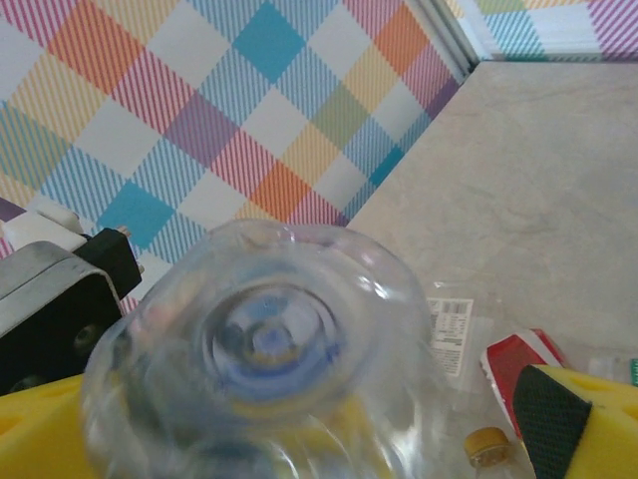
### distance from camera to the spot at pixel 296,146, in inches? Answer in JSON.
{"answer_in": 27}

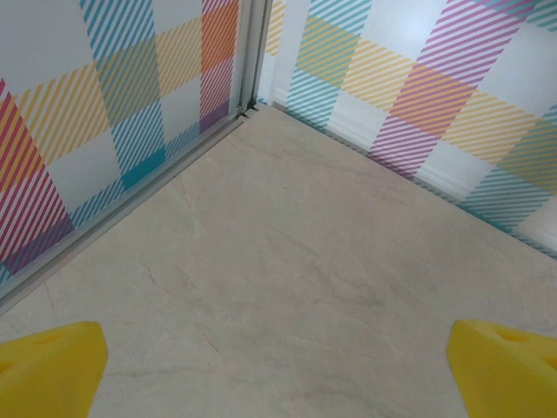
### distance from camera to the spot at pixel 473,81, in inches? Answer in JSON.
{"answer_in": 18}

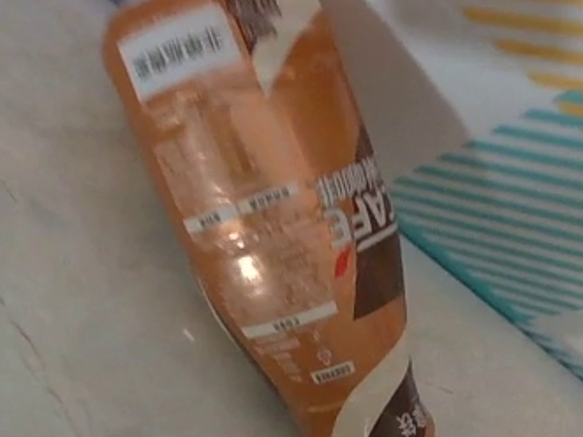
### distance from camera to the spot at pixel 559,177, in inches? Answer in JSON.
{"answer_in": 8}

